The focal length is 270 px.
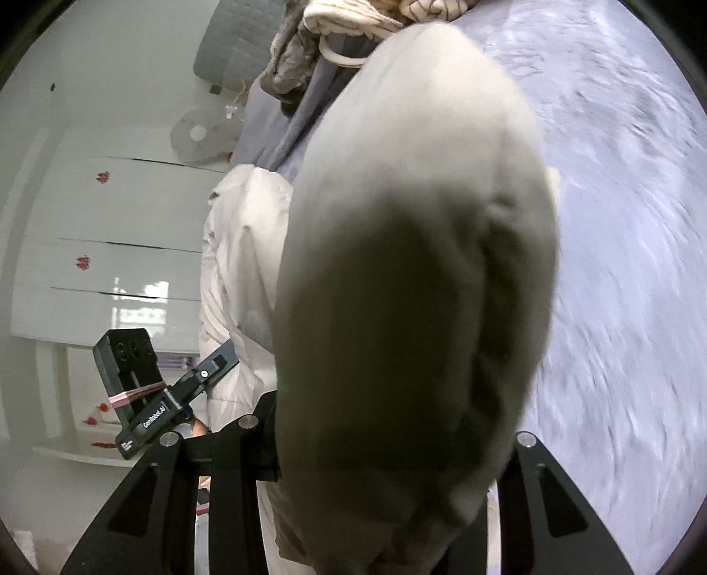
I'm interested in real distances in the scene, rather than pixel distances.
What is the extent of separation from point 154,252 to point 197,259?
1.186ft

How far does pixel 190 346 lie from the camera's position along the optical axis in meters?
1.776

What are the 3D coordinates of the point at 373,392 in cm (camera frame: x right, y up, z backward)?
(0.6, -2.2, -6.1)

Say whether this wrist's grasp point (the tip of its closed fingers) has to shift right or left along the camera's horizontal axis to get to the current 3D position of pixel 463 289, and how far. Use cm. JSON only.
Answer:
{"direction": "right", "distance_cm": 2.5}

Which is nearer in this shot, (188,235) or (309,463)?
(309,463)

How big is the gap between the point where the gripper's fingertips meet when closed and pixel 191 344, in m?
2.057

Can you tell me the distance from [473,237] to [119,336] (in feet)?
1.033

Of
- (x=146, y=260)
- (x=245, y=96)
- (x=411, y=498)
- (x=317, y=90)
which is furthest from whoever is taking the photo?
(x=146, y=260)

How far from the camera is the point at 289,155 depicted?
1.600 feet

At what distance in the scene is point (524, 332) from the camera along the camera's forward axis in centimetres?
5.5

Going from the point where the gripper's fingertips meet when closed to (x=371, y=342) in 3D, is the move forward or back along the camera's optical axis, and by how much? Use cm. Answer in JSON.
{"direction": "back", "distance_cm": 6.8}

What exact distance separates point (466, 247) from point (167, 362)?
7.240 feet

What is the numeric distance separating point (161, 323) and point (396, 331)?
2127 mm

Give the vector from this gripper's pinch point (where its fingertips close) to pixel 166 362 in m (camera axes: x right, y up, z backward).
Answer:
(-1.391, -0.438, -1.549)

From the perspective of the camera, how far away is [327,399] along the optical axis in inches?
2.53

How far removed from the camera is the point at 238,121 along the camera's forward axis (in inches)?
63.08

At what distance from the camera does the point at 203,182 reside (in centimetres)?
182.8

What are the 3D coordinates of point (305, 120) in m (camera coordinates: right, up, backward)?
(-0.085, 0.352, -0.437)

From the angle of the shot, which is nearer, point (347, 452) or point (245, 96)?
point (347, 452)

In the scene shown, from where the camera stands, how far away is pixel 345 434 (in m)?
0.062

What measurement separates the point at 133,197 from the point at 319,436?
231.0cm

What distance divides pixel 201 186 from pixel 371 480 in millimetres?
2346

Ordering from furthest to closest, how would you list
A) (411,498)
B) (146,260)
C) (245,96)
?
(146,260), (245,96), (411,498)

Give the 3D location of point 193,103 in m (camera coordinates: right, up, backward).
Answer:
(-1.148, 1.458, -1.350)

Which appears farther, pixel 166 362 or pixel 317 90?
pixel 166 362

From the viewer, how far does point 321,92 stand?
0.378 m

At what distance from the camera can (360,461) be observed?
60mm
